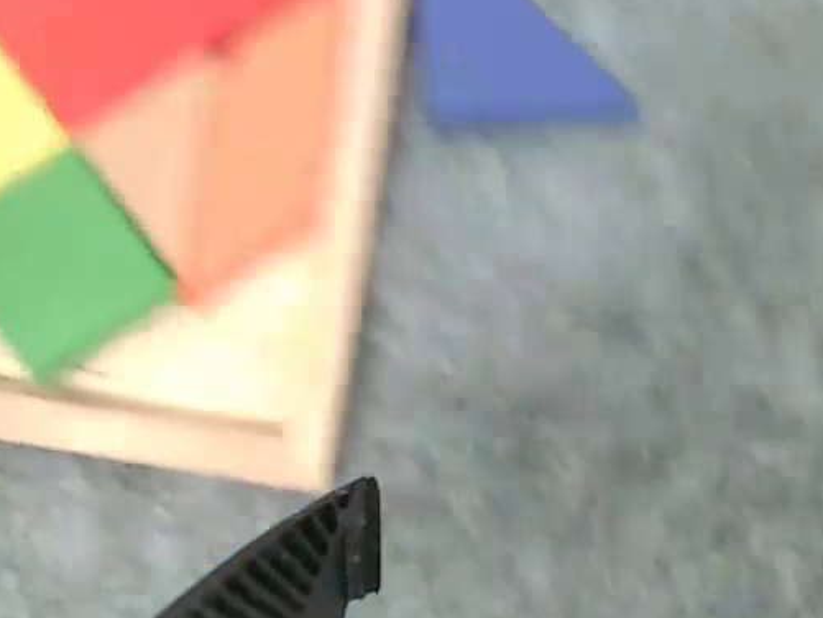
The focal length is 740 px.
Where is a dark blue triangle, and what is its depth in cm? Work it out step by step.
Pixel: (505, 64)
Opposite edges: (414, 59), (597, 59)
Span in the image = 597 − 414 = 183 px
True span ≈ 4.3 cm
Distance = focal length × true span / span in the image = 740 × 4.3 / 183 = 17.4 cm
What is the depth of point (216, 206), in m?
0.18
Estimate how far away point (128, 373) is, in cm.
17.5
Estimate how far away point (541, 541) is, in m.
0.18
